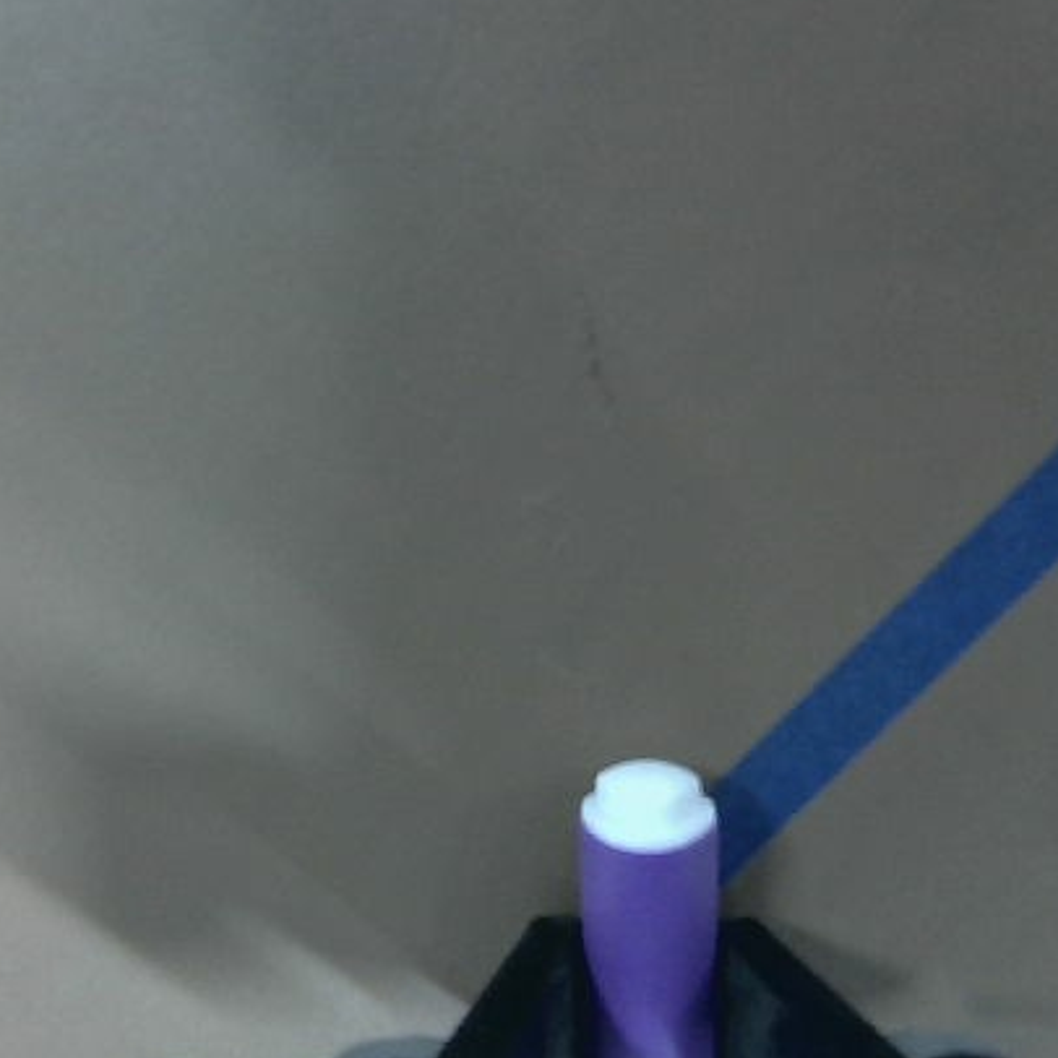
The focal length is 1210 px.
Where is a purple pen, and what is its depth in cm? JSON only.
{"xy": [650, 814], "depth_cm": 13.7}
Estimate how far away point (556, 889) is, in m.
0.15
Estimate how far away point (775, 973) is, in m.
0.13
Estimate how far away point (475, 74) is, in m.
0.13
